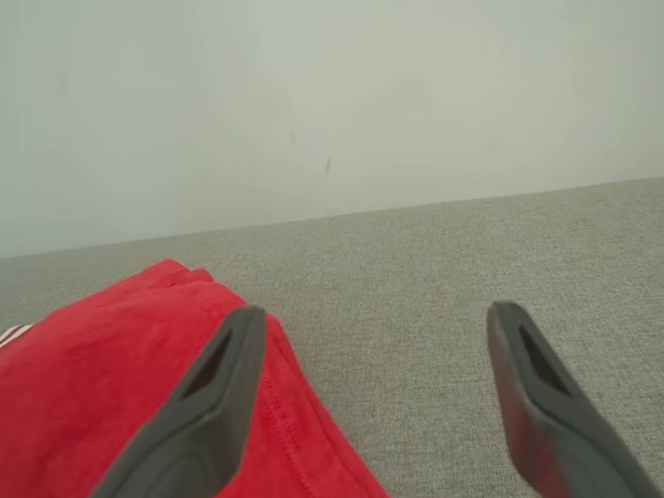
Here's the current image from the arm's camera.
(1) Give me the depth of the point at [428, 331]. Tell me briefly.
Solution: I'd estimate 285 mm.
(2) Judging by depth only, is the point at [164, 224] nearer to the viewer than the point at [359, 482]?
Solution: no
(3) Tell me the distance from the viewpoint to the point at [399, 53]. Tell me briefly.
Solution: Somewhere near 542 mm.
